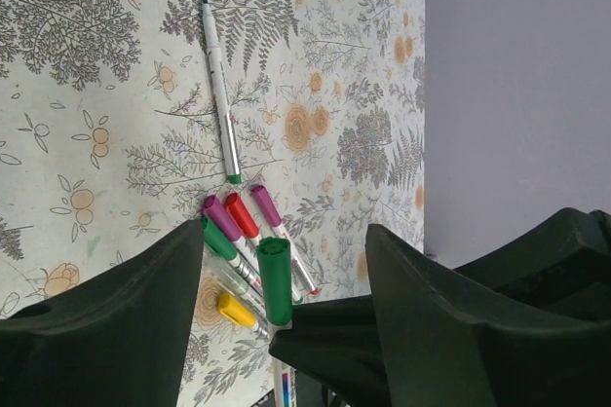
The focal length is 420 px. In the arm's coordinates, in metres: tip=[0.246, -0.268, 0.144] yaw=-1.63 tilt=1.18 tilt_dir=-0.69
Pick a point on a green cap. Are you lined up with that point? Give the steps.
Green cap: pixel (274, 246)
Where the gripper would land if lowered vertically: (80, 207)
Offset right in the image ≈ -0.002 m
Offset up in the image ≈ -0.006 m
Image right, in the arm's axes = (cos(yaw), sin(yaw)) = (cos(-1.63), sin(-1.63)) = (-0.059, -0.998)
Image up, in the arm's axes = (-sin(yaw), cos(yaw)) = (0.998, -0.059)
Move = offset right · image right + offset up · image up = -0.002 · (-0.059, -0.998) + (-0.006) · (0.998, -0.059) = (-0.006, 0.002) m
New position = tip + move = (0.246, -0.268) + (-0.006, 0.002) = (0.240, -0.266) m
Distance to move = √((-0.006)² + 0.002²) = 0.006 m
Lined up (within 0.02 m)? 0.006 < 0.02, so yes
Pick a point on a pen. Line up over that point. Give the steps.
Pen: pixel (211, 37)
Where the gripper would land if lowered vertically: (80, 207)
Offset right in the image ≈ 0.087 m
Offset up in the image ≈ 0.111 m
Image right, in the arm's axes = (cos(yaw), sin(yaw)) = (cos(-1.63), sin(-1.63)) = (-0.059, -0.998)
Image up, in the arm's axes = (-sin(yaw), cos(yaw)) = (0.998, -0.059)
Move = offset right · image right + offset up · image up = 0.087 · (-0.059, -0.998) + 0.111 · (0.998, -0.059) = (0.106, -0.093) m
New position = tip + move = (0.246, -0.268) + (0.106, -0.093) = (0.352, -0.361) m
Distance to move = √(0.106² + (-0.093)²) = 0.141 m
Lined up to begin with (within 0.02 m)? 0.141 ≥ 0.02, so no
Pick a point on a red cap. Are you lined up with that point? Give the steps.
Red cap: pixel (234, 204)
Where the gripper would land if lowered vertically: (80, 207)
Offset right in the image ≈ 0.112 m
Offset up in the image ≈ -0.006 m
Image right, in the arm's axes = (cos(yaw), sin(yaw)) = (cos(-1.63), sin(-1.63)) = (-0.059, -0.998)
Image up, in the arm's axes = (-sin(yaw), cos(yaw)) = (0.998, -0.059)
Move = offset right · image right + offset up · image up = 0.112 · (-0.059, -0.998) + (-0.006) · (0.998, -0.059) = (-0.013, -0.111) m
New position = tip + move = (0.246, -0.268) + (-0.013, -0.111) = (0.233, -0.379) m
Distance to move = √((-0.013)² + (-0.111)²) = 0.112 m
Lined up (within 0.02 m)? 0.112 ≥ 0.02, so no
